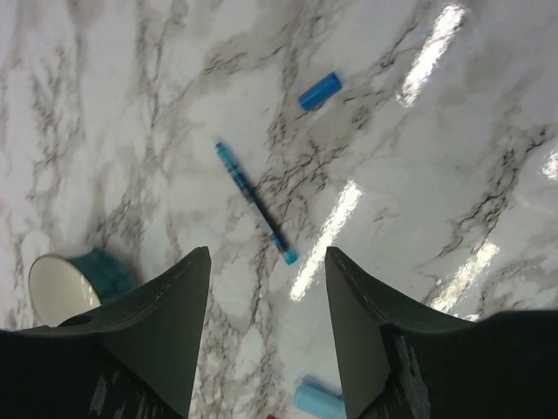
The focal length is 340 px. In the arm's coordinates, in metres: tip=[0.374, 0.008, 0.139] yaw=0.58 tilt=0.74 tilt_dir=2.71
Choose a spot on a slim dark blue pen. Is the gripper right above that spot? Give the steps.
Slim dark blue pen: at (289, 253)
Spot straight below the gripper: (344, 197)
Offset right in the image ≈ -0.043 m
Offset up in the image ≈ -0.049 m
Image right, in the arm's axes = (cos(yaw), sin(yaw)) = (cos(0.58), sin(0.58)) = (0.836, 0.548)
Image up, in the arm's axes = (-sin(yaw), cos(yaw)) = (-0.548, 0.836)
Move = offset right × image right + offset up × image up = -0.043 × (0.836, 0.548) + (-0.049) × (-0.548, 0.836) = (-0.009, -0.065) m
Goal = tip + move = (0.374, 0.008) + (-0.009, -0.065) = (0.365, -0.057) m
Distance to move = √((-0.009)² + (-0.065)²) = 0.066 m
Lined up (within 0.02 m)? 0.066 ≥ 0.02, so no
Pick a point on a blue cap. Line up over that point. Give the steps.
Blue cap: at (328, 86)
Spot straight below the gripper: (344, 197)
Offset right in the image ≈ -0.011 m
Offset up in the image ≈ 0.079 m
Image right, in the arm's axes = (cos(yaw), sin(yaw)) = (cos(0.58), sin(0.58)) = (0.836, 0.548)
Image up, in the arm's axes = (-sin(yaw), cos(yaw)) = (-0.548, 0.836)
Move = offset right × image right + offset up × image up = -0.011 × (0.836, 0.548) + 0.079 × (-0.548, 0.836) = (-0.052, 0.060) m
Goal = tip + move = (0.374, 0.008) + (-0.052, 0.060) = (0.322, 0.068) m
Distance to move = √((-0.052)² + 0.060²) = 0.079 m
Lined up already (within 0.02 m)? 0.079 ≥ 0.02, so no
